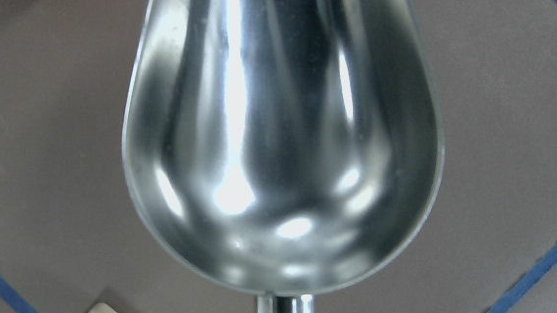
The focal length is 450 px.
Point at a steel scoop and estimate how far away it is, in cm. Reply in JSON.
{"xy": [283, 126], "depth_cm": 14.1}
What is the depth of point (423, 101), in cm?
14.7
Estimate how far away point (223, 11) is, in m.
0.146
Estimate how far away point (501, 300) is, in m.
0.301
